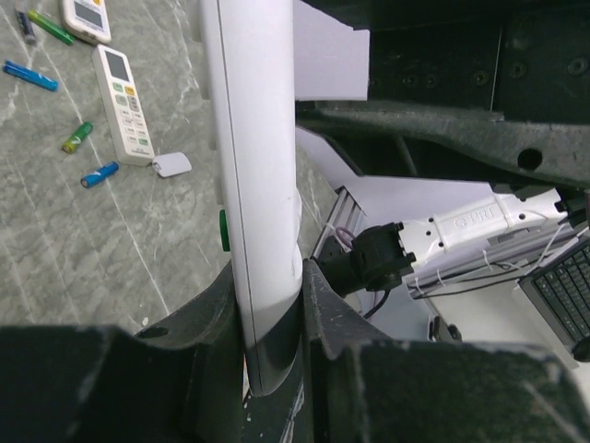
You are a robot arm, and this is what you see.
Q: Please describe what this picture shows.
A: A dark gripper holds a long white object above a grey marble-patterned surface with white remote controls, blue and green batteries and a small white cover, while a white robot arm and part of a black keyboard are visible on the right.
Q: checking depth order, the spot at pixel (x=85, y=207) or the spot at pixel (x=152, y=197) nearer the camera? Reply in plain English.
A: Looking at the spot at pixel (x=85, y=207) and the spot at pixel (x=152, y=197), the camera sits closer to the spot at pixel (x=85, y=207).
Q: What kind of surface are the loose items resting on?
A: A grey, marble-patterned surface.
Q: Need to know the nearer one: the white remote control at (x=253, y=166) or the small white cover at (x=171, y=164). Reply in plain English.
A: In the comparison between the white remote control at (x=253, y=166) and the small white cover at (x=171, y=164), the closer to the camera is the white remote control.
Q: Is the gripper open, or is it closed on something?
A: The gripper is closed on a long white object.
